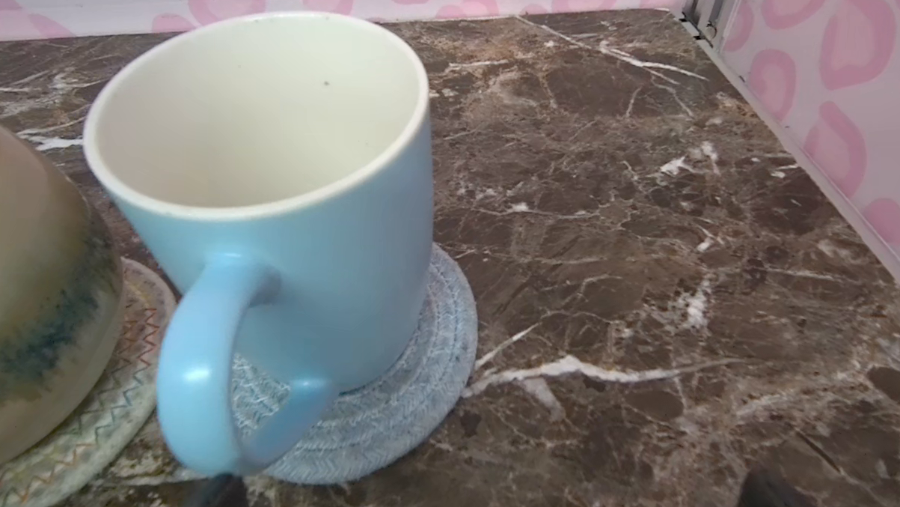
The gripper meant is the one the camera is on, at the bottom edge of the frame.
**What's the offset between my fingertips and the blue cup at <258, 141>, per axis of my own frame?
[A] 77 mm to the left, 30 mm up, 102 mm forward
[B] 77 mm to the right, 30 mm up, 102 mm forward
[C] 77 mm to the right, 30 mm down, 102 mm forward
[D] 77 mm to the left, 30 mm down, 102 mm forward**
[A]

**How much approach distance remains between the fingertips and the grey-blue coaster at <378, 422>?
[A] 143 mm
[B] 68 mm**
[B]

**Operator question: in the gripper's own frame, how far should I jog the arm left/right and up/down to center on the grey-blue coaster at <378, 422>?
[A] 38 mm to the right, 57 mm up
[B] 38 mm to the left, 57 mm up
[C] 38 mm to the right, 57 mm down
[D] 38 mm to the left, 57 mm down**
[D]

